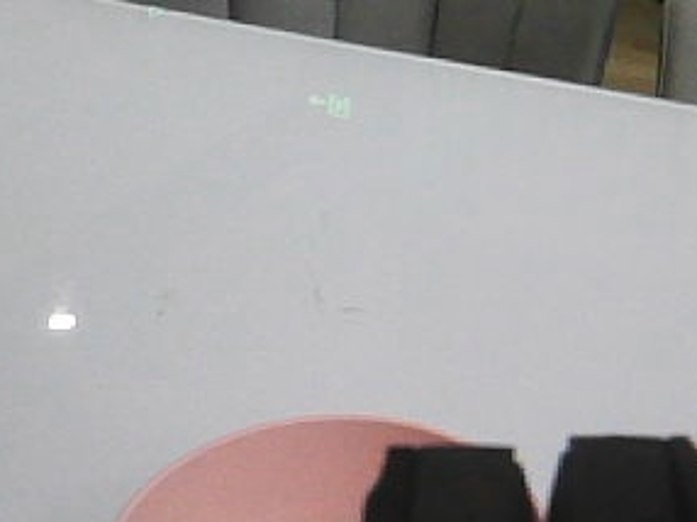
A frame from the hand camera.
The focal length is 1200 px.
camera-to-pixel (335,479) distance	16.6 inches
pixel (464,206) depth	28.4 inches
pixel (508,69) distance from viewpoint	54.2 inches
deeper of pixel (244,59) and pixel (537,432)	pixel (244,59)
